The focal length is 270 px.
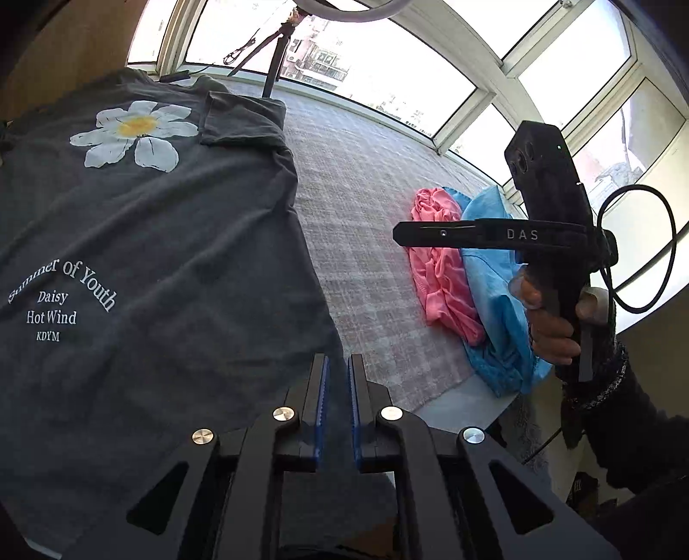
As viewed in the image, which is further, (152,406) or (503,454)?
(152,406)

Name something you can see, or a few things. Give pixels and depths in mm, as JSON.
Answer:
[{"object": "blue garment", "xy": [499, 293], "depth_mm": 294}, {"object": "pink garment", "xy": [439, 267], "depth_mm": 330}, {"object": "dark grey t-shirt", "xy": [150, 224], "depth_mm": 169}]

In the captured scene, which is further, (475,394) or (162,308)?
(475,394)

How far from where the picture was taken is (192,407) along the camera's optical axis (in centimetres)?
13.5

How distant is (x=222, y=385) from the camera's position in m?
0.153

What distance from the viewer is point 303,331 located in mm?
208

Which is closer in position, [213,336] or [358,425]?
[358,425]

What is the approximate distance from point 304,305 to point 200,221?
0.117 meters

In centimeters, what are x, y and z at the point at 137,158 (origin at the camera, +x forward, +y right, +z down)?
(18.6, -21.5, -13.9)

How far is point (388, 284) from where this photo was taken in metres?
0.303

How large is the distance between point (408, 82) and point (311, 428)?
3.010ft

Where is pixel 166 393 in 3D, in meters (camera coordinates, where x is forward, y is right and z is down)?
(0.127, -0.110, 0.063)

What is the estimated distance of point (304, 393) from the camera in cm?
8.8

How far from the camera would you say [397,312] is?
28.7cm

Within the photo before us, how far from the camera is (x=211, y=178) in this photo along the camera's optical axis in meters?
0.222

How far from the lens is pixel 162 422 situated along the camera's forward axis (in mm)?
118

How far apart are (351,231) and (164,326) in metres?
0.239

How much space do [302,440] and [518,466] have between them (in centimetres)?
6.2
